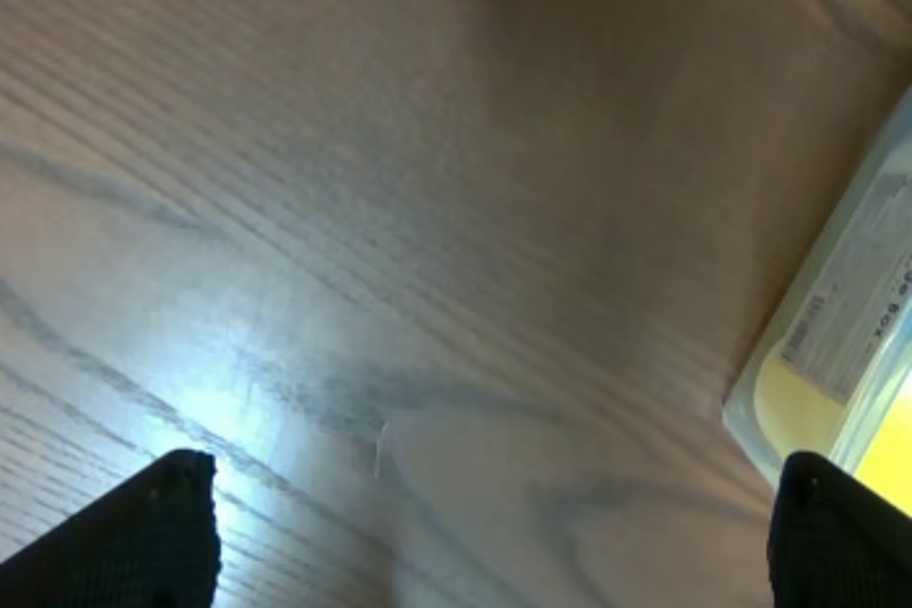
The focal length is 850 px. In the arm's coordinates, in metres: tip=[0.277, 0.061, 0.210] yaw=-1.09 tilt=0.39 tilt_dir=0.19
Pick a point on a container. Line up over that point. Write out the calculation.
Container: pixel (866, 305)
Going straight down, the gripper lands at: (409, 240)
Offset right in the picture ~ 0.142 m
Offset up in the picture ~ -0.012 m
Picture right, in the arm's axes = (cos(yaw), sin(yaw)) = (cos(-1.09), sin(-1.09)) = (0.462, -0.887)
Picture up, in the arm's axes = (-sin(yaw), cos(yaw)) = (0.887, 0.462)
Move = offset right * picture right + offset up * picture up = 0.142 * (0.462, -0.887) + (-0.012) * (0.887, 0.462) = (0.055, -0.131) m
Goal = tip + move = (0.277, 0.061) + (0.055, -0.131) = (0.332, -0.070) m
Length of the move = sqrt(0.055**2 + (-0.131)**2) = 0.142 m
Lined up to begin with (within 0.02 m)? 0.142 >= 0.02, so no
